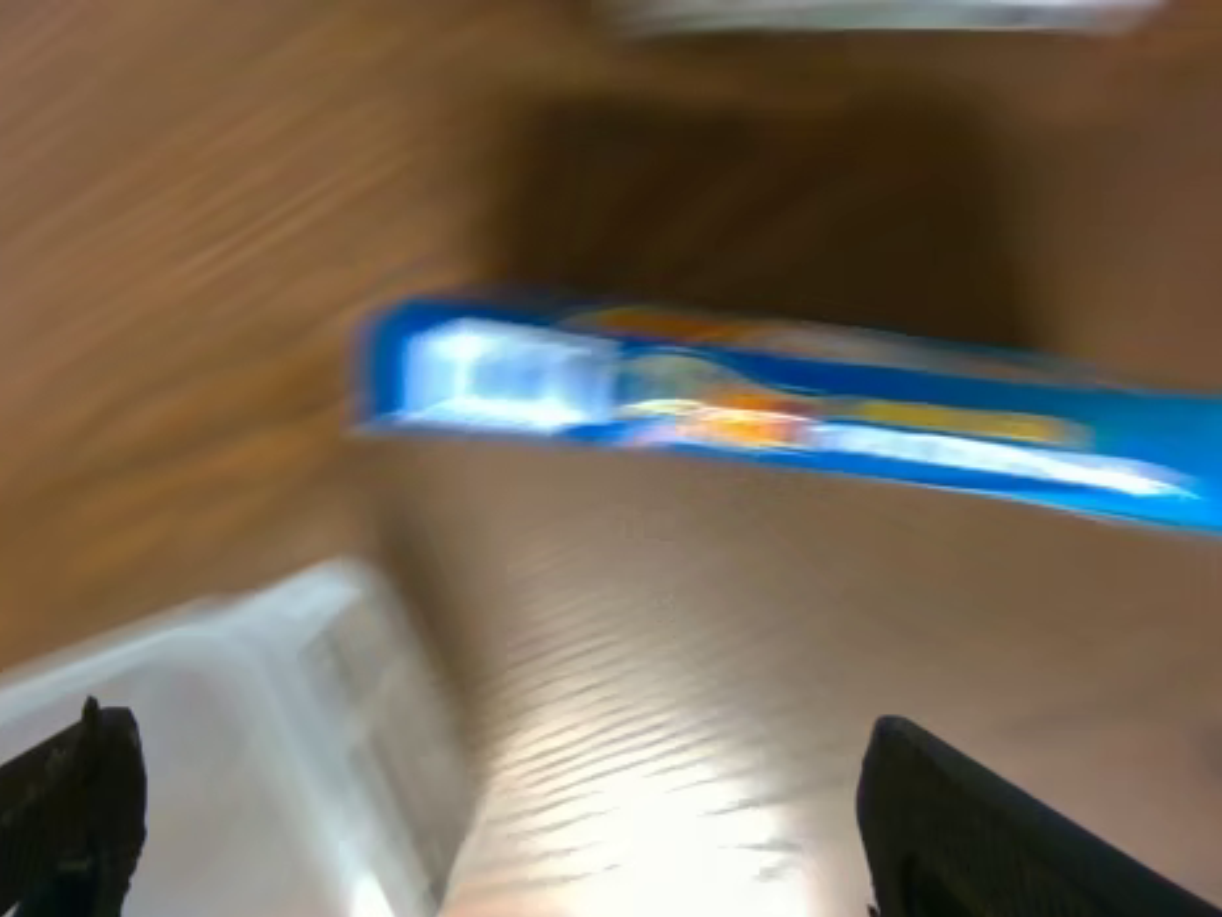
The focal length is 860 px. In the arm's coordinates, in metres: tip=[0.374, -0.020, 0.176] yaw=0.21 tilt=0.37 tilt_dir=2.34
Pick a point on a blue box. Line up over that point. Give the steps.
Blue box: pixel (821, 419)
Spot straight below the gripper: (619, 513)
Offset right in the image ~ 0.045 m
Offset up in the image ~ 0.037 m
Image right, in the arm's axes = (cos(yaw), sin(yaw)) = (cos(0.21), sin(0.21)) = (0.978, 0.208)
Image up, in the arm's axes = (-sin(yaw), cos(yaw)) = (-0.208, 0.978)
Move = offset right * image right + offset up * image up = 0.045 * (0.978, 0.208) + 0.037 * (-0.208, 0.978) = (0.036, 0.046) m
Target = tip + move = (0.374, -0.020) + (0.036, 0.046) = (0.410, 0.026) m
Length of the move = sqrt(0.036**2 + 0.046**2) = 0.058 m
Already lined up (within 0.02 m)? 0.058 >= 0.02, so no
